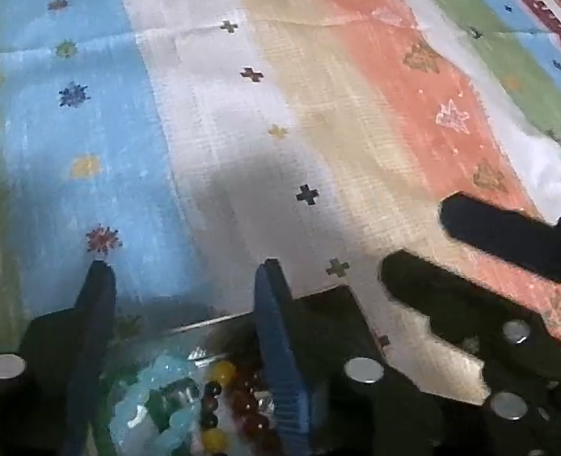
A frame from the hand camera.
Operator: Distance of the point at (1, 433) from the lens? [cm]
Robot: 6
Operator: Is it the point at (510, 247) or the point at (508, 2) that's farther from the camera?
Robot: point at (508, 2)
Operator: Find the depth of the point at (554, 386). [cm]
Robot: 10
